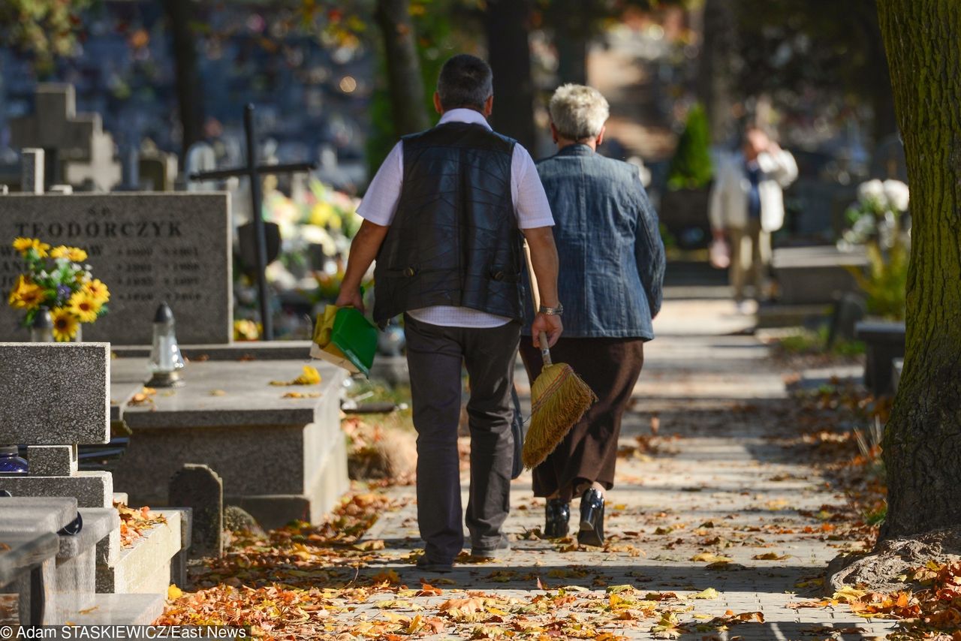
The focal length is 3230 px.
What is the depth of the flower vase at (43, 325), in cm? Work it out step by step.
Edges: (43, 308), (43, 342)
Actual span ≈ 15.6 cm
Apparent span = 342 - 308 = 34 px
Depth = focal length * actual span / apparent span = 3230 * 15.6 / 34 = 1482.0 cm
